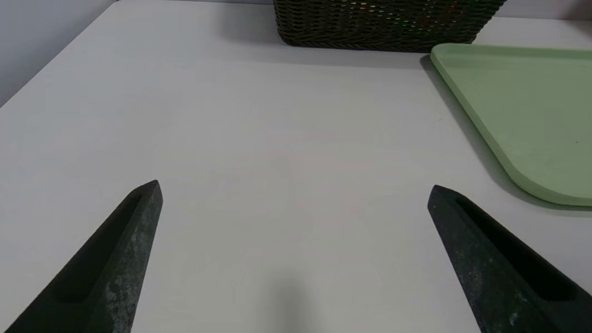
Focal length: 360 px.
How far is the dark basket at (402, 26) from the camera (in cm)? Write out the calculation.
Physical span ≈ 23.5 cm
Opposite edges: (277, 26), (483, 26)
Span in pixels = 483 - 277 = 206 px
Distance = focal length · physical span / span in pixels = 360 · 23.5 / 206 = 41.1 cm
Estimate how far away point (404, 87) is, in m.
0.371
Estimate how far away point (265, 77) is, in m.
0.376
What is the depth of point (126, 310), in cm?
8.8
